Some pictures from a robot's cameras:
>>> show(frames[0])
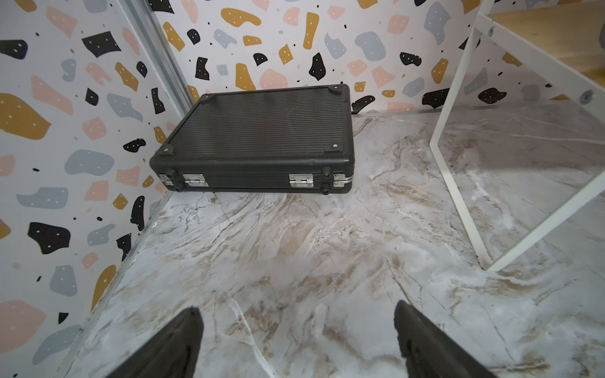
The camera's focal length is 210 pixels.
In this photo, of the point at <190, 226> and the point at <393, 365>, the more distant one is the point at <190, 226>.
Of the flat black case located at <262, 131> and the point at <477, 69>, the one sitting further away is the point at <477, 69>.
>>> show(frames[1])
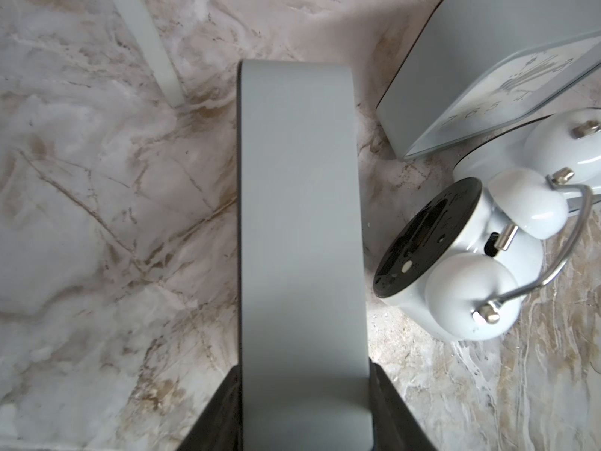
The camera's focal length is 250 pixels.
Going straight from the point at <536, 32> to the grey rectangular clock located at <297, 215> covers 5.3 inches.
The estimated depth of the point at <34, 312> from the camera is 6.0 inches.
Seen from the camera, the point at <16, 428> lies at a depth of 5.6 inches.
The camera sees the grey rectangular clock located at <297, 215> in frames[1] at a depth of 3.2 inches.
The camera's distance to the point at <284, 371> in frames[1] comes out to 3.0 inches.
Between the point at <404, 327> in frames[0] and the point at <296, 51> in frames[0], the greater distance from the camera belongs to the point at <296, 51> in frames[0].
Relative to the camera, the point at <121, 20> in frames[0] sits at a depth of 13.8 inches.
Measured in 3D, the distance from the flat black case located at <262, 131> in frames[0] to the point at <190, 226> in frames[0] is 6.6 inches.
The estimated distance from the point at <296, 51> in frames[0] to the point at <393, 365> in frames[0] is 17.5 inches.
